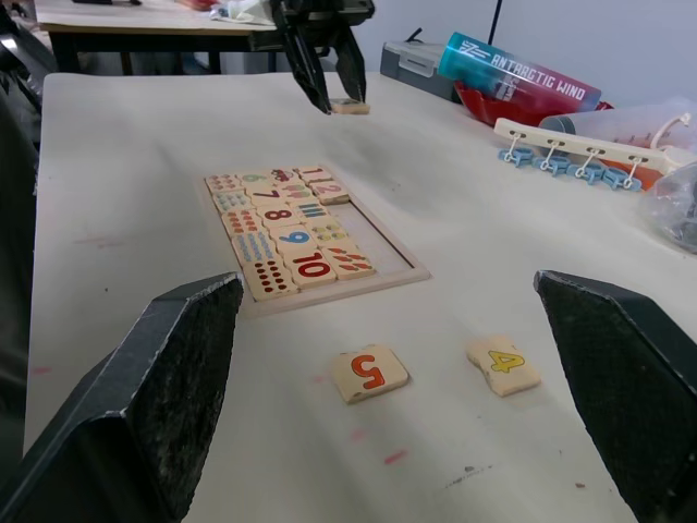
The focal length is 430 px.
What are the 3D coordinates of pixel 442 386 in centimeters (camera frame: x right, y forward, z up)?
(4.8, 21.5, -6.5)

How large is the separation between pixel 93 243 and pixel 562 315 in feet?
0.993

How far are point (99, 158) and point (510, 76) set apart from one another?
0.552 m

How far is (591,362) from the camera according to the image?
0.080 meters

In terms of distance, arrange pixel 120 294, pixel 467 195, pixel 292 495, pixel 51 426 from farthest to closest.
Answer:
pixel 467 195, pixel 120 294, pixel 292 495, pixel 51 426

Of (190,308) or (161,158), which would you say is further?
(161,158)

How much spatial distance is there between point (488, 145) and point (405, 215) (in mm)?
245

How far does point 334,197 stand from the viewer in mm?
371

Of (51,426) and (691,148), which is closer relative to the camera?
(51,426)

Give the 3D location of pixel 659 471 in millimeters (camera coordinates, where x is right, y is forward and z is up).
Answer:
(48, 64, -33)

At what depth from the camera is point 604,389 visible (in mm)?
76

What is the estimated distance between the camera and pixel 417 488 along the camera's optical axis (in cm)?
17.0

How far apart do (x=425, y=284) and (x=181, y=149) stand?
1.021 ft

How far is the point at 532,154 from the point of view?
490 mm

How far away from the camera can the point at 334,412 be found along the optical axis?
196 millimetres

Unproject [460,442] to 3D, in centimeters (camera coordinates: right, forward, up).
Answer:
(5.1, 18.9, -8.3)

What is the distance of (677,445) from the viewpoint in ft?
0.198

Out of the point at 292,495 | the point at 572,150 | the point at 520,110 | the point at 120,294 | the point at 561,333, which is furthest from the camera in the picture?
the point at 520,110

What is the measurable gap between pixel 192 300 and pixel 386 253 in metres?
0.243

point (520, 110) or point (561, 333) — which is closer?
point (561, 333)

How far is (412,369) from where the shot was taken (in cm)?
22.2

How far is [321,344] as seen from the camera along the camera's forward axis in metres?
0.232

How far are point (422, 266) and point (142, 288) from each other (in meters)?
0.185
